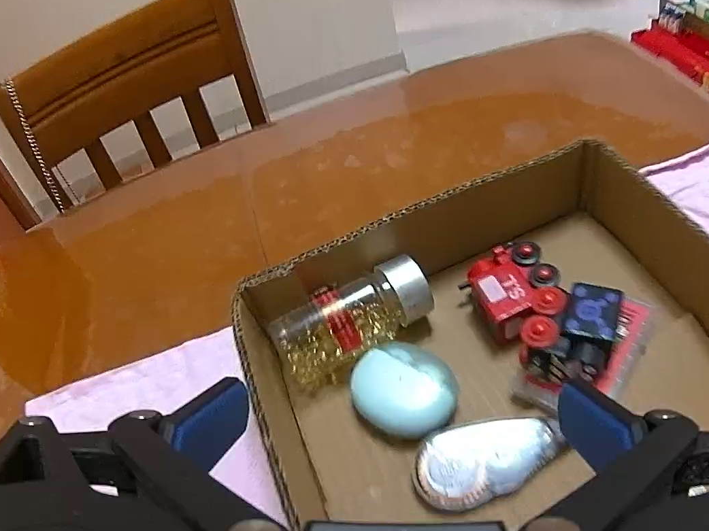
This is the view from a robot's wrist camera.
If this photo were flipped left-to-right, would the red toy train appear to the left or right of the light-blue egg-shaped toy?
left

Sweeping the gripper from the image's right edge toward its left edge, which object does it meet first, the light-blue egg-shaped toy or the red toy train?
the red toy train

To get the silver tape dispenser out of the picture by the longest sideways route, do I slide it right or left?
left

